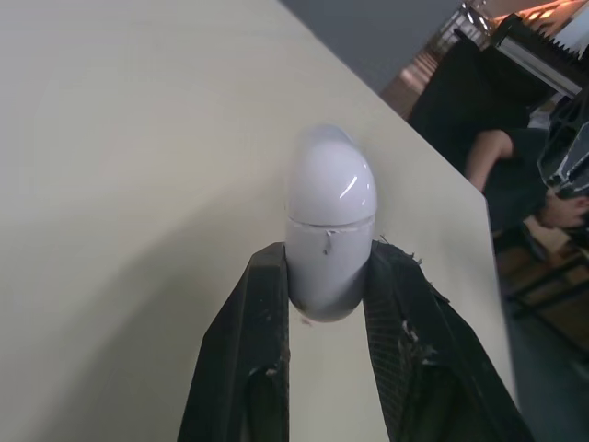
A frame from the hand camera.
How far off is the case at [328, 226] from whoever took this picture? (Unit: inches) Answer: I'd estimate 2.9 in.
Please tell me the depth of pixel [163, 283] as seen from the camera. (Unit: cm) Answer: Pixel [163, 283] sits about 14.4 cm away.
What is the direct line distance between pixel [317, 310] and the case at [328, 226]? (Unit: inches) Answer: Just about 0.8 in.
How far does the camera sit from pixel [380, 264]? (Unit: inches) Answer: It's about 3.0 in away.
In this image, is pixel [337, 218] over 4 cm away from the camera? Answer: Yes
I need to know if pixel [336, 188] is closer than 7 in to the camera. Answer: Yes
